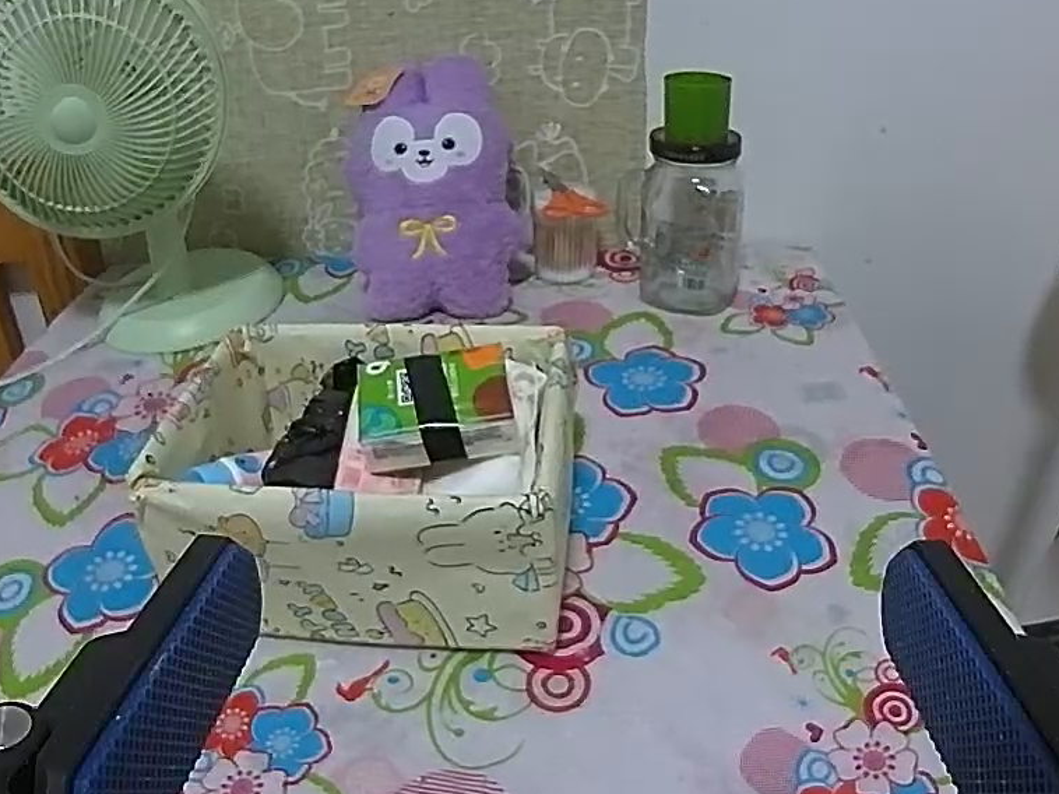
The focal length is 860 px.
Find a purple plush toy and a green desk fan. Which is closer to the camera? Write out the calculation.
Purple plush toy: pixel (439, 235), depth ≈ 66.7 cm
Green desk fan: pixel (90, 102), depth ≈ 51.3 cm
Compare the depths: 51.3 < 66.7
Answer: green desk fan
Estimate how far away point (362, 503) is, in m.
0.343
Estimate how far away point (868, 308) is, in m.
0.850
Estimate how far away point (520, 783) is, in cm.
32.3
